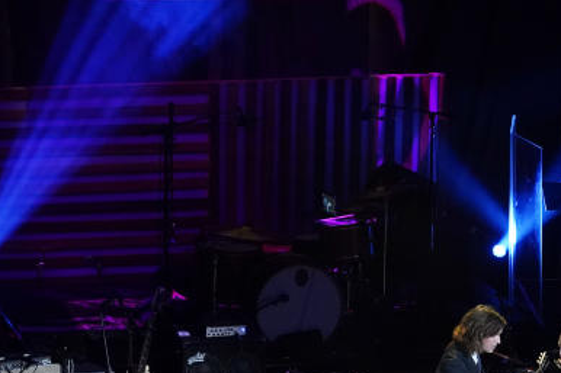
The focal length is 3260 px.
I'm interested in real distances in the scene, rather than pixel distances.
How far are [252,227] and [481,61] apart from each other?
9.32ft

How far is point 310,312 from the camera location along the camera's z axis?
84.5 ft

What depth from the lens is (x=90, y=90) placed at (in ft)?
95.0

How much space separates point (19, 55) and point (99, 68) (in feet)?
2.37

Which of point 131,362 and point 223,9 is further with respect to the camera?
point 223,9

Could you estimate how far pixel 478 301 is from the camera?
91.6 ft

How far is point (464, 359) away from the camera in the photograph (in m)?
16.9

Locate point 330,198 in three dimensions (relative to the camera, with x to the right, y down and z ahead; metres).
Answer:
(0.43, 0.10, 27.74)

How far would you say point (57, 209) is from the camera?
29.0 m

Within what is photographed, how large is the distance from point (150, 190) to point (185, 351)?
16.8 ft

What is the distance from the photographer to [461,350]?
55.7 ft

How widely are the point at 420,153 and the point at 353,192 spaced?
2.31 feet

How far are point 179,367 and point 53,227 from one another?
4847mm

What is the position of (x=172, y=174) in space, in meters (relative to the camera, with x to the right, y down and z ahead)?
(-0.95, -0.10, 28.76)

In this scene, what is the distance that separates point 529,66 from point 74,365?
6301 millimetres

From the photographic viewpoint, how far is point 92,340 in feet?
83.9

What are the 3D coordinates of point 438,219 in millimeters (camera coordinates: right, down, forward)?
(1349, 286, 27888)

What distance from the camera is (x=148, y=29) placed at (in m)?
29.1

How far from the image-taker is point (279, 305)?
83.6 ft

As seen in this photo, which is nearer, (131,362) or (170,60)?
(131,362)
